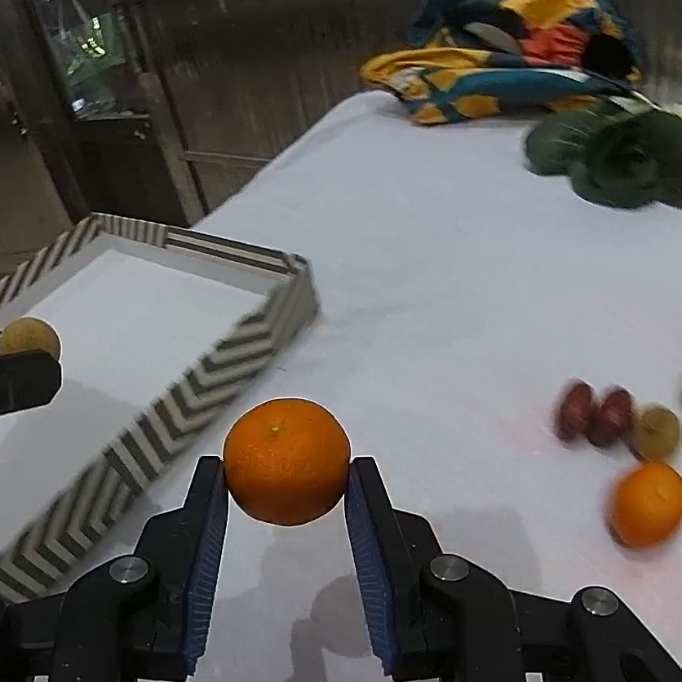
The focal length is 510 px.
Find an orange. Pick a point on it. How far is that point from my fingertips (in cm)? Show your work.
Where the fingertips would meet: pixel (280, 485), depth ≈ 12.9 cm
Orange: pixel (288, 449), depth ≈ 11.3 cm
Forward = object depth - fingertip depth = 11.3 - 12.9 = -1.6 cm
Right of the fingertips ≈ 0.2 cm
Down from the fingertips ≈ -1.3 cm
Total distance = sqrt(forward^2 + right^2 + down^2) = sqrt((-1.6)^2 + 0.2^2 + (-1.3)^2) = 2.1 cm
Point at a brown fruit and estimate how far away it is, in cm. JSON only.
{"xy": [578, 401], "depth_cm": 18.7}
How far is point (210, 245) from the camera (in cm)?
32.0
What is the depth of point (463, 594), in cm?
6.9
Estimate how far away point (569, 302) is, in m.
0.251
